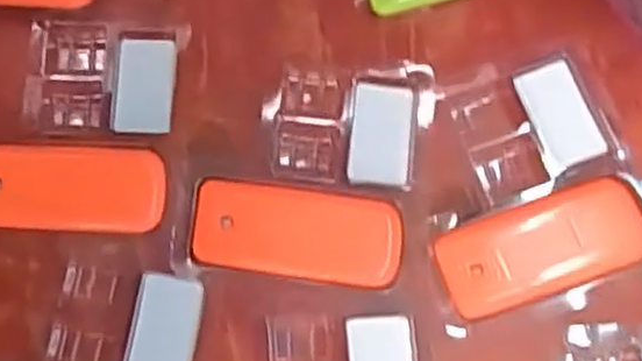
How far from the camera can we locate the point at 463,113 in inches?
16.88

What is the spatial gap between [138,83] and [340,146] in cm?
11.4

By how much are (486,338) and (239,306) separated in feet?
0.410

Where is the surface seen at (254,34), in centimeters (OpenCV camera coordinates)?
(-3.8, -8.3, 42.7)

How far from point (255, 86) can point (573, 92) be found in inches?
6.71

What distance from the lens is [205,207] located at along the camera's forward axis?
0.396 metres

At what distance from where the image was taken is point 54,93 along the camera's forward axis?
396 millimetres

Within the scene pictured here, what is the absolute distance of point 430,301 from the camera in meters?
0.397

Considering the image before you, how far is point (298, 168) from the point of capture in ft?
1.363

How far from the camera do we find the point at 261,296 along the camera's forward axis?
40.0cm

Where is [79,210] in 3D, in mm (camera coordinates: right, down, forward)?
(-125, 16, 383)

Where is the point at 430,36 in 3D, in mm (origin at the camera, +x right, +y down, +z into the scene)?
(60, -81, 438)

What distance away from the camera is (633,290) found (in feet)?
1.394

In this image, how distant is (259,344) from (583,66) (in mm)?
233

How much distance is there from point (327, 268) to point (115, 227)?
11.1 cm

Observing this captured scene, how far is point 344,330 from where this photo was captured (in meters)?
0.400

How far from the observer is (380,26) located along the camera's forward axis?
0.435 meters

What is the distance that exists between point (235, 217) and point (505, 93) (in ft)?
0.533
